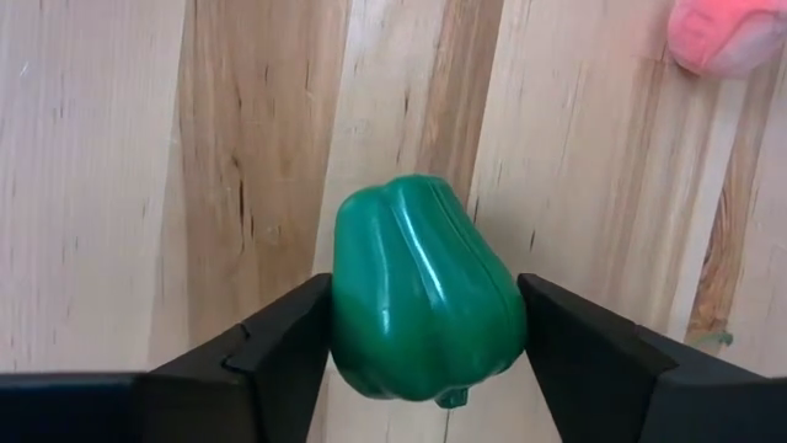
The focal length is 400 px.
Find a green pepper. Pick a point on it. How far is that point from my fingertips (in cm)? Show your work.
Where the fingertips would meet: pixel (433, 294), depth ~ 11.0 cm
Green pepper: pixel (431, 326), depth ~ 8.5 cm
Forward = object depth - fingertip depth = 8.5 - 11.0 = -2.5 cm
Right of the fingertips ~ -0.3 cm
Down from the fingertips ~ 0.3 cm
Distance = sqrt(forward**2 + right**2 + down**2) = sqrt((-2.5)**2 + (-0.3)**2 + 0.3**2) = 2.5 cm
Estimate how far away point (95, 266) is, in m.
0.114
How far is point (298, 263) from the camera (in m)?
0.122
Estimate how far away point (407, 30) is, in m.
0.117
